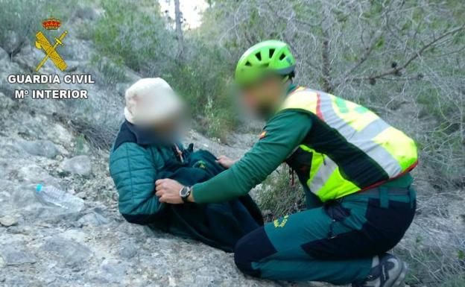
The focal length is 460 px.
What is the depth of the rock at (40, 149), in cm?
370.3
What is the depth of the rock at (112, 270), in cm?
225.8
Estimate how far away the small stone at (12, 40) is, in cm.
483.2
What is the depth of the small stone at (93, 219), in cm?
275.0
